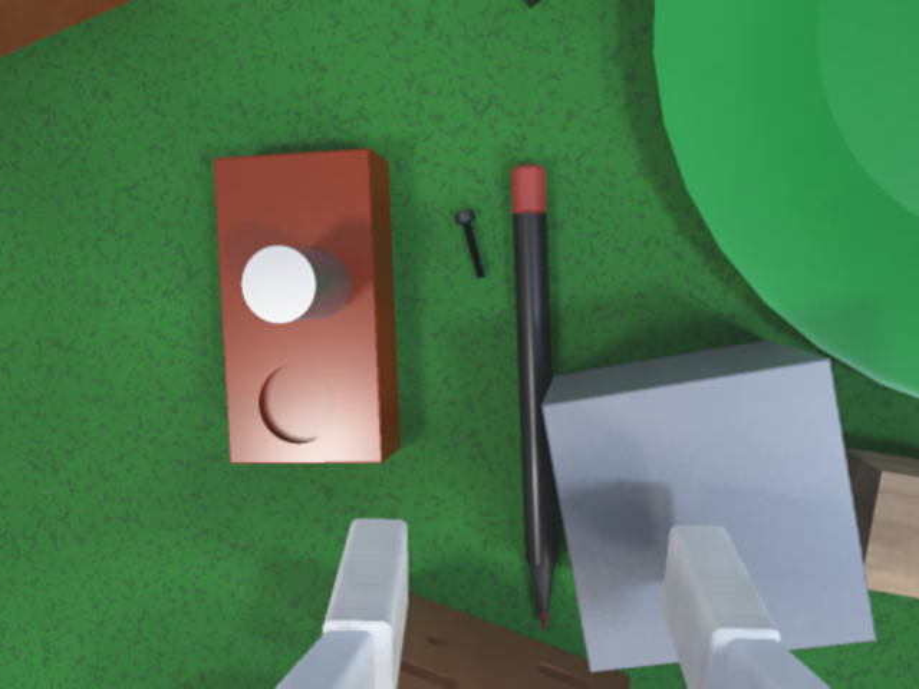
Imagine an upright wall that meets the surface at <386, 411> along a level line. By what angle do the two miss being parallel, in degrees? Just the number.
1
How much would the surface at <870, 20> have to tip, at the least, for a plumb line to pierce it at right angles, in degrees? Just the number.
0
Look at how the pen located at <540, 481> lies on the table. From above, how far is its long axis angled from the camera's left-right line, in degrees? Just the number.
88
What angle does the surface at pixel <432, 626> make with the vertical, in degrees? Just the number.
0
